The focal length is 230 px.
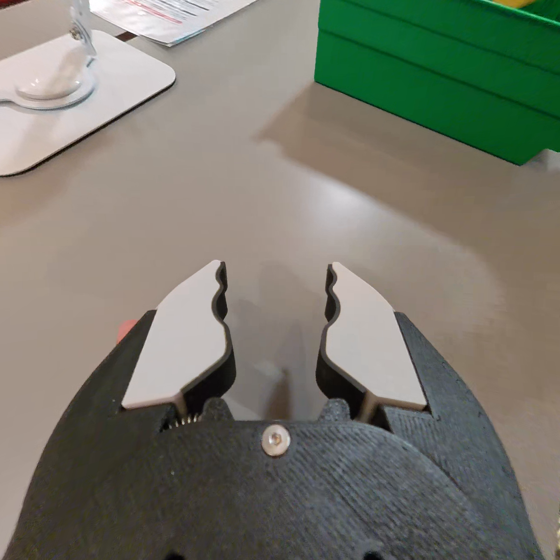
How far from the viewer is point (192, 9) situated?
358 millimetres

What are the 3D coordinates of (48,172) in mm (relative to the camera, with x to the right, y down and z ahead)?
(-215, -99, 218)

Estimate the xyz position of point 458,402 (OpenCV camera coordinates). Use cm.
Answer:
(4.6, 3.2, 6.1)

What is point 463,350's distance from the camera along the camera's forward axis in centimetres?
17.6

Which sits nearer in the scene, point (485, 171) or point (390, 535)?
point (390, 535)

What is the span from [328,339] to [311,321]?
3.98 inches

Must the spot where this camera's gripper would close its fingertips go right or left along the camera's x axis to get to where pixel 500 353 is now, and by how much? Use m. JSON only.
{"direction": "right", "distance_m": 0.168}

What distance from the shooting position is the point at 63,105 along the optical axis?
0.244 meters

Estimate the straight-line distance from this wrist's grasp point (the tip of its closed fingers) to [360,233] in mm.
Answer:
107

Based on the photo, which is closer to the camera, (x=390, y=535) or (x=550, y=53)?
(x=390, y=535)

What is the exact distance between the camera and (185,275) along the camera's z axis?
7.34 inches

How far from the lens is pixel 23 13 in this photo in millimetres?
321

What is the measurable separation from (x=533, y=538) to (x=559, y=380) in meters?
0.209

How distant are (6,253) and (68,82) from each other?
0.203 metres

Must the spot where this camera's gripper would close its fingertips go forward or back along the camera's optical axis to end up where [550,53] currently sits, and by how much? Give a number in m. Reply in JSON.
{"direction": "forward", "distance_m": 0.044}

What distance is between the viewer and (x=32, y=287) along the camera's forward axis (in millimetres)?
174

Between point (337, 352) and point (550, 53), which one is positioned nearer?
point (337, 352)

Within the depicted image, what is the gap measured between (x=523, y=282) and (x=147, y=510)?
0.287m

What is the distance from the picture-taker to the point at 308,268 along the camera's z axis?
19.6cm

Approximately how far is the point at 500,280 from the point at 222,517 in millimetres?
261

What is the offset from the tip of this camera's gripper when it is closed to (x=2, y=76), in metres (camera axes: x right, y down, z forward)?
(-0.304, -0.214, 0.115)

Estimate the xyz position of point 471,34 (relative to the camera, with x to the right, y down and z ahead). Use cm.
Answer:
(16.4, -21.1, 20.2)

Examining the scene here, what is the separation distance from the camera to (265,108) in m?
0.277

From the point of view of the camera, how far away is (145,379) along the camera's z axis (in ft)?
0.217

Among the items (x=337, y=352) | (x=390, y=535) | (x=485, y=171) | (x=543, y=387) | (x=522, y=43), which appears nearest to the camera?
(x=390, y=535)

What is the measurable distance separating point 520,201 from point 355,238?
0.615 feet

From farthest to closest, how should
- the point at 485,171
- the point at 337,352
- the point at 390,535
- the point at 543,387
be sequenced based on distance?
the point at 485,171
the point at 543,387
the point at 337,352
the point at 390,535
